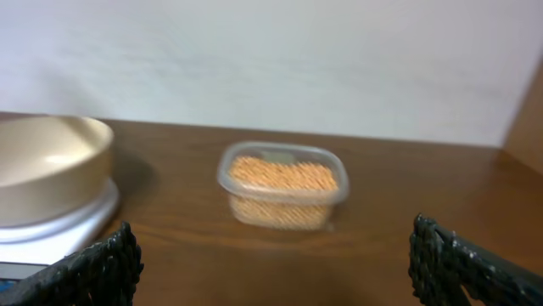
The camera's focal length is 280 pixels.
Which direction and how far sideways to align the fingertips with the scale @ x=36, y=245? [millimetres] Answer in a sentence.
The left-right offset of the scale @ x=36, y=245 with respect to the end effector is 239 mm to the left.
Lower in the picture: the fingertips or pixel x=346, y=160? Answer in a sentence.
The fingertips are lower in the picture.
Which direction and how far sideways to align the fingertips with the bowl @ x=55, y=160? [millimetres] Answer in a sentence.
The left-right offset of the bowl @ x=55, y=160 with respect to the end effector is 288 mm to the left.
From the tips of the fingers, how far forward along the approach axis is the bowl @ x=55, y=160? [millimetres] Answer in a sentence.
The remaining forward travel before the fingers are even with the bowl @ x=55, y=160 is 254 mm.
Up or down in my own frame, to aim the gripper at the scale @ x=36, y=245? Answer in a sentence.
In the gripper's frame, the vertical direction toward the scale @ x=36, y=245 is down.
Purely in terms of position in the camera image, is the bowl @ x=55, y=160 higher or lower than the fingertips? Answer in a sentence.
The bowl @ x=55, y=160 is higher in the camera image.
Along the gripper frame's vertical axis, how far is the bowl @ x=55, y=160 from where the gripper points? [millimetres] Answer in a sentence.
The gripper's vertical error to the bowl @ x=55, y=160, expressed in its own frame, is 91 mm down.
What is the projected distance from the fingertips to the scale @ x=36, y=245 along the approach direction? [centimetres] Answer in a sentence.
In the gripper's forward direction, the gap from the tips to the scale @ x=36, y=245 measures 14.1 cm.
